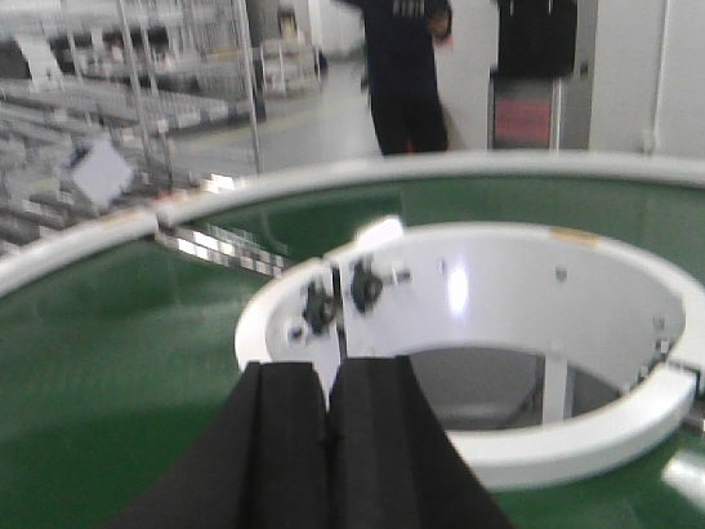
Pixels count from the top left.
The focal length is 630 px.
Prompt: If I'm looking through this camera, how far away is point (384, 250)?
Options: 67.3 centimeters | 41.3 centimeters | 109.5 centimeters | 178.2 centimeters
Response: 109.5 centimeters

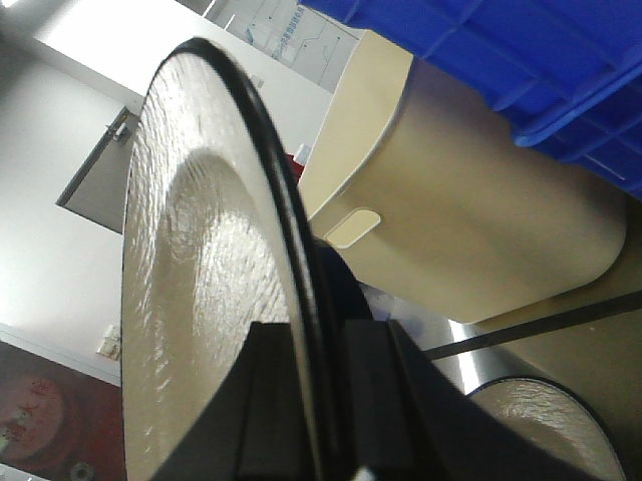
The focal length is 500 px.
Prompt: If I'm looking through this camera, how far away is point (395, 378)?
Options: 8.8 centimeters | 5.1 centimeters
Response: 8.8 centimeters

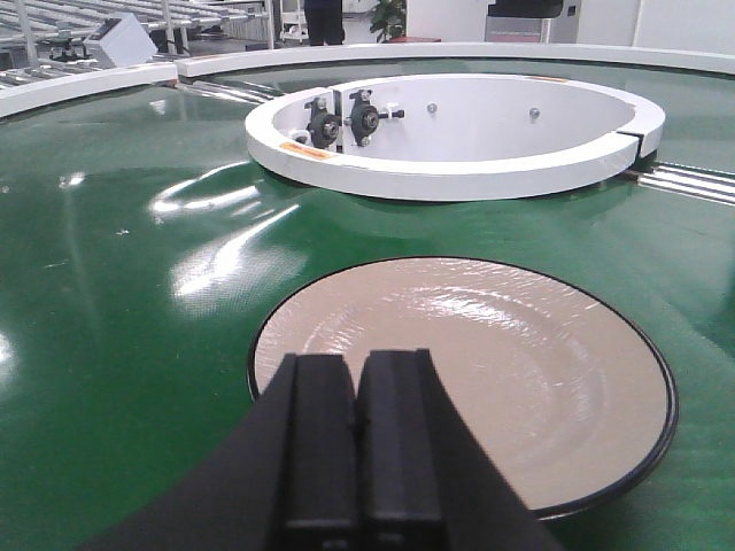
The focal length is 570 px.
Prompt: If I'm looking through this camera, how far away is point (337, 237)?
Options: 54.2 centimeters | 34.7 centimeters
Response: 54.2 centimeters

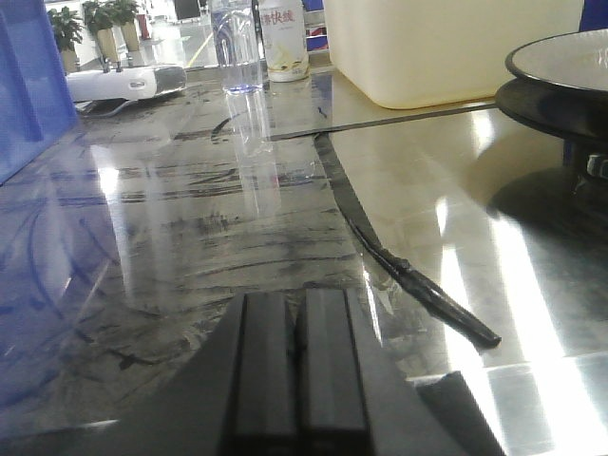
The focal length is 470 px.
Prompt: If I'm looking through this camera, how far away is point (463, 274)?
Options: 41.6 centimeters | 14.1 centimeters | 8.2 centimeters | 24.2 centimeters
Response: 24.2 centimeters

